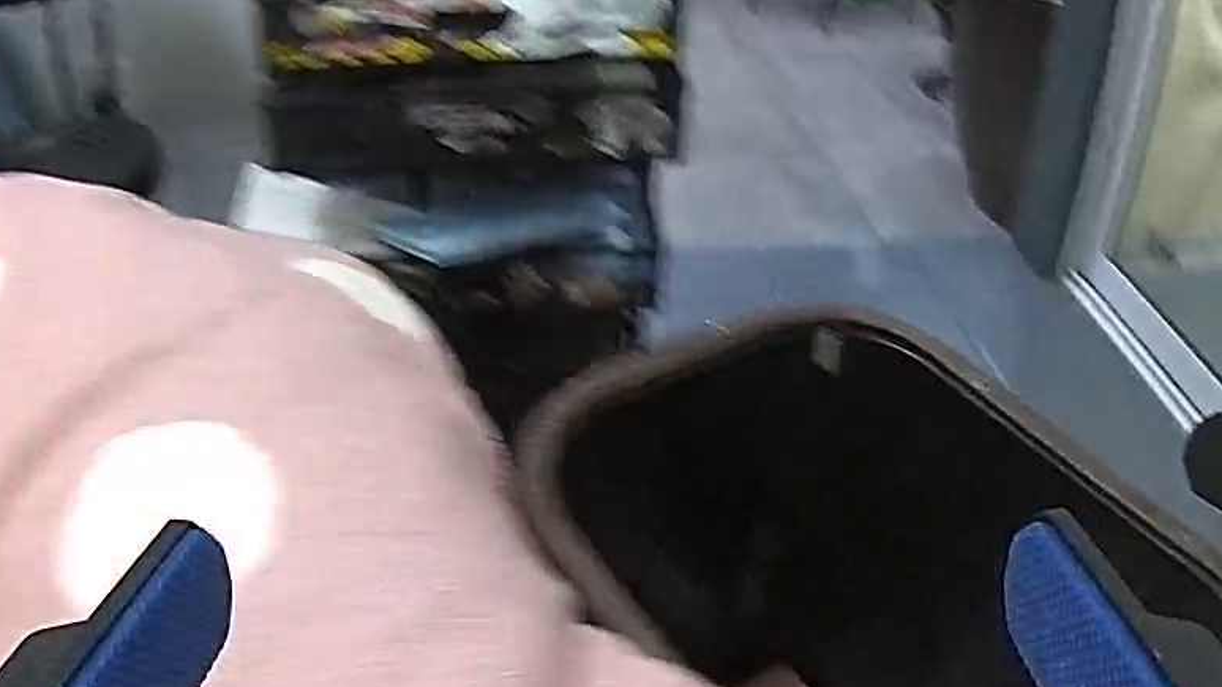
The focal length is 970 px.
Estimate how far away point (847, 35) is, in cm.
331.4
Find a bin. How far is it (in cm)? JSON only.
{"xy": [804, 490], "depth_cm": 49.0}
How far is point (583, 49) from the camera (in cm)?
71.7
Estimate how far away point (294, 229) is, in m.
0.763
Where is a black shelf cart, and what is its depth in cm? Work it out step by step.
Location: (427, 98)
Edge pixels: (267, 80), (682, 107)
Apparent size = sqrt((682 - 267)^2 + (107 - 80)^2) = 416 px
Real size ≈ 32.6 cm
Depth = focal length * real size / apparent size = 970 * 32.6 / 416 = 76.0 cm
